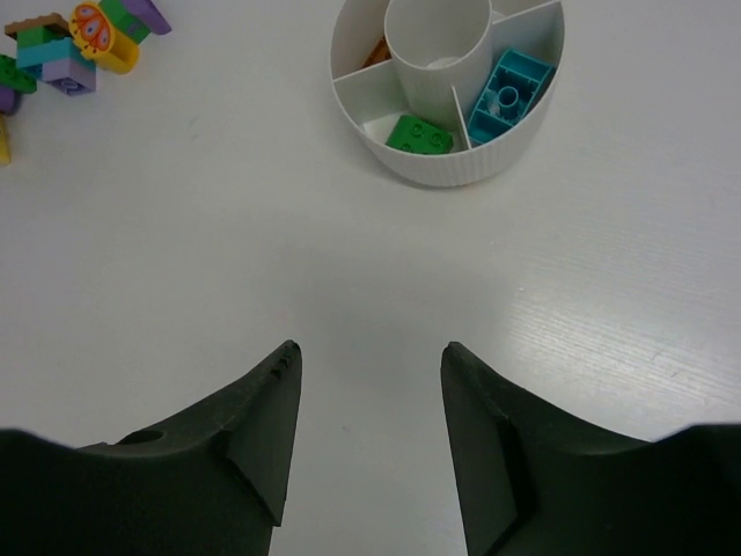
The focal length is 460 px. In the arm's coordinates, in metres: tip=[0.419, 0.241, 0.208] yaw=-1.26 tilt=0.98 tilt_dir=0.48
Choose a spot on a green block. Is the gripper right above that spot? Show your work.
Green block: at (415, 136)
Where the gripper would land: (439, 342)
Error right in the image: about -0.008 m
Error up in the image: about 0.148 m
Image right, in the arm's axes = (cos(yaw), sin(yaw)) = (cos(-1.26), sin(-1.26)) = (0.306, -0.952)
Image up, in the arm's axes = (-sin(yaw), cos(yaw)) = (0.952, 0.306)
Move = error right * image right + error up * image up = -0.008 * (0.306, -0.952) + 0.148 * (0.952, 0.306) = (0.138, 0.053) m
New position = tip + move = (0.419, 0.241) + (0.138, 0.053) = (0.557, 0.294) m
Length of the move = sqrt(0.138^2 + 0.053^2) = 0.148 m
Lined up (within 0.02 m)? 0.148 >= 0.02, so no
